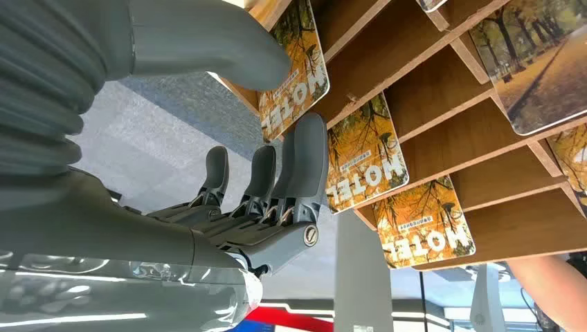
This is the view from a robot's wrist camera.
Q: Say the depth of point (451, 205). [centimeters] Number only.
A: 20
